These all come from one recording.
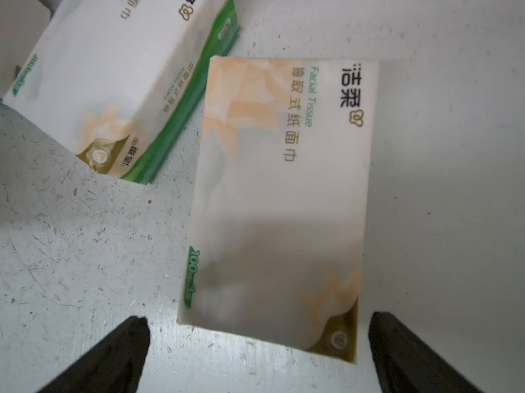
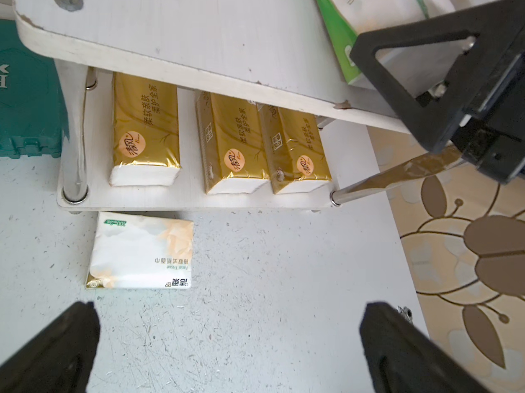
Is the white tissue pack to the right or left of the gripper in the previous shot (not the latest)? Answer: Left.
